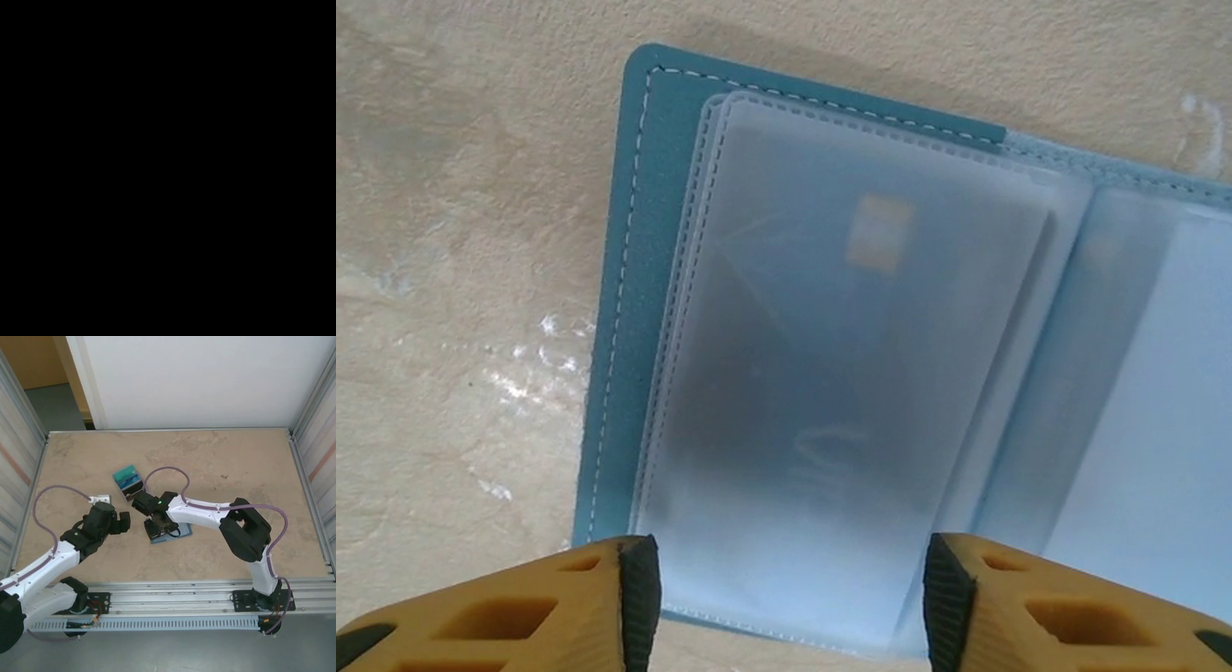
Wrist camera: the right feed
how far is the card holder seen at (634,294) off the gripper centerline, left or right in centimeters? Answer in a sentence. With respect to the gripper tips, the lateral displacement of the card holder seen at (634,294) is 2.7 centimetres to the left.
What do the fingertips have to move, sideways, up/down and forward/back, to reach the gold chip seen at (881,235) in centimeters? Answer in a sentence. Expressed in the hand's own frame, the displacement to the gold chip seen at (881,235) is 1.4 centimetres to the right, 4.6 centimetres up and 2.4 centimetres forward.
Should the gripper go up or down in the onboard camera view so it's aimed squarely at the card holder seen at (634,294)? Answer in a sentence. To line up on the card holder seen at (634,294), the camera view shows the gripper should go up.
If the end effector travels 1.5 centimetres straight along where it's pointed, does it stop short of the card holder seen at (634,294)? yes
